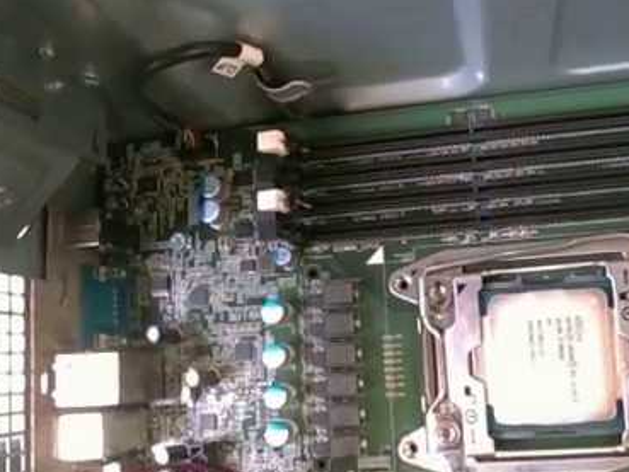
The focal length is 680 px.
Depth of the cpu cover seen at column 450, row 328 from the viewer? No need to be exact. Spell it out.
two hundred sixteen millimetres
Depth of pixel column 498, row 203 from the viewer? No need to be exact. Spell it out.
two hundred twenty-three millimetres
Depth of pixel column 505, row 181 from the viewer? No need to be exact. Spell it out.
two hundred twenty-three millimetres
